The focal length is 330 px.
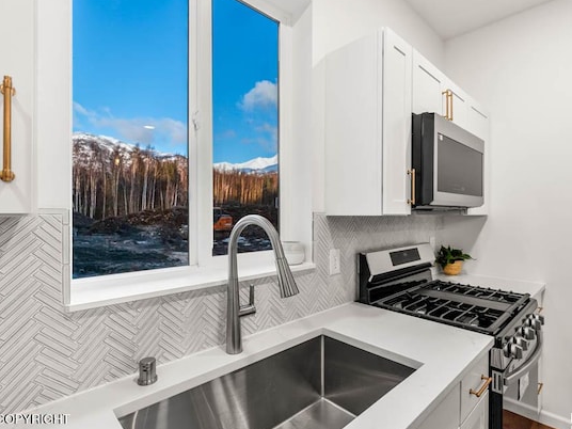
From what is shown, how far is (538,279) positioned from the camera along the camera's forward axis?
2146mm

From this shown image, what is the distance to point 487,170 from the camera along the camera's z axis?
2.29 meters

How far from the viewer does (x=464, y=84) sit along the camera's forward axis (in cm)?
248

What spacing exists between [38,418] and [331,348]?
2.97 ft

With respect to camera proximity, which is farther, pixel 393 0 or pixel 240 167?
pixel 393 0

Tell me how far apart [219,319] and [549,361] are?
224cm

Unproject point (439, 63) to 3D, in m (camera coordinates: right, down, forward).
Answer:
(1.19, -1.17, 2.53)

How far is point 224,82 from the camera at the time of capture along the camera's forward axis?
1400 millimetres

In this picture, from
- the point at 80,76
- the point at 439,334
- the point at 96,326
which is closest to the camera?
the point at 96,326

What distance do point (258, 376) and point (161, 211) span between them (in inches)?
26.1

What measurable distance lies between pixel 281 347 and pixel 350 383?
0.98 feet

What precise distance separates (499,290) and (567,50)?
157 cm

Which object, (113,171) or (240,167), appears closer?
(113,171)

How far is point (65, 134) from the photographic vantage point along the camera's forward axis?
2.89 ft

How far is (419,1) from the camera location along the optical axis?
2133 mm

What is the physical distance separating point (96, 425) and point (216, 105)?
113 centimetres

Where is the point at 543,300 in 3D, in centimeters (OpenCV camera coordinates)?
(168, 56, 212)

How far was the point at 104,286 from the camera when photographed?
3.41 feet

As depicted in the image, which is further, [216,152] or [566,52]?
[566,52]

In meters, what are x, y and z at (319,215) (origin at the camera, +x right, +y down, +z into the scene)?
(0.16, 0.00, 1.51)

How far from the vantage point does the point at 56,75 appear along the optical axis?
0.86 meters

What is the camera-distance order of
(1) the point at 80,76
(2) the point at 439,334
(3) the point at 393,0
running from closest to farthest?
(1) the point at 80,76 < (2) the point at 439,334 < (3) the point at 393,0

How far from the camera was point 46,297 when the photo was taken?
81cm
